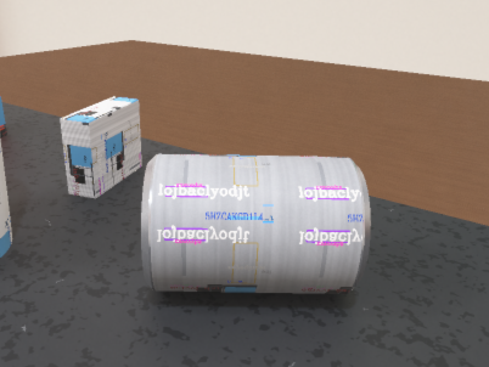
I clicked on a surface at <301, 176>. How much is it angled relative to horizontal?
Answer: 23°
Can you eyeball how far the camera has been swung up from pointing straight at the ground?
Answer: 68°
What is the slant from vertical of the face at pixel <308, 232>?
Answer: 22°
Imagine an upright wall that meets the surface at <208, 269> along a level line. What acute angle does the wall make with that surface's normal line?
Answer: 79°
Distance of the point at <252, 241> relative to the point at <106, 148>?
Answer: 0.194 metres
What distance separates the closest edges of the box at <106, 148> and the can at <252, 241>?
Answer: 0.094 metres
